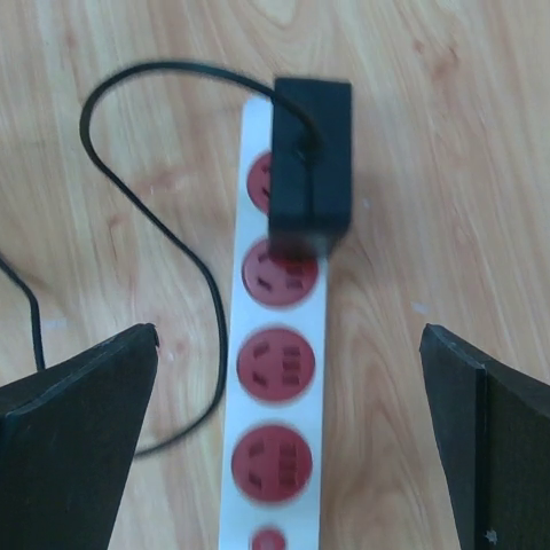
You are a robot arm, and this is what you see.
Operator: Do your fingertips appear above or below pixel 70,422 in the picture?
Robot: above
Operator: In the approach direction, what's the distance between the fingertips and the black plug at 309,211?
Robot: 5.0 cm
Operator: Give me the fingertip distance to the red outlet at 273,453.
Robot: 9.8 cm
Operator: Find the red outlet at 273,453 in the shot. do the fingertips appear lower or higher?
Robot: higher
